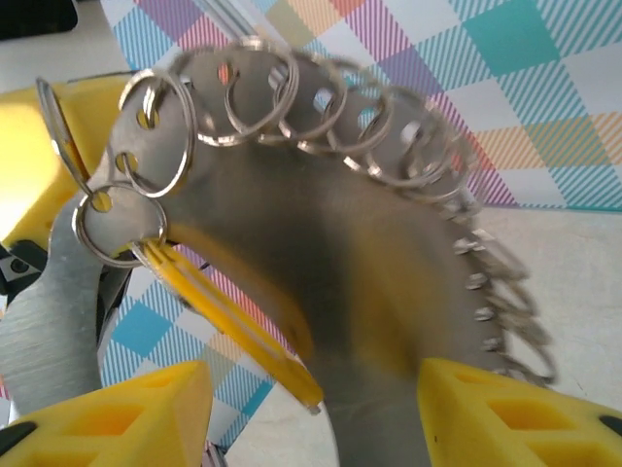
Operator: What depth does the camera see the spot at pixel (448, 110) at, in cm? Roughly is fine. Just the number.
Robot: 62
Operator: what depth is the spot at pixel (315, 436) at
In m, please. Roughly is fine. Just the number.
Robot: 0.67
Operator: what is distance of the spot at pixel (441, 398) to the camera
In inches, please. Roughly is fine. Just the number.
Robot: 3
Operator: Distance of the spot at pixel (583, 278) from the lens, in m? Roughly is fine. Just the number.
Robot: 0.52
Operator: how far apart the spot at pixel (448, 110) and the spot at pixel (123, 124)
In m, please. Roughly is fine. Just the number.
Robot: 0.63
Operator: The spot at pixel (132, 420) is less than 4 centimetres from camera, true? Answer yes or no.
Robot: no
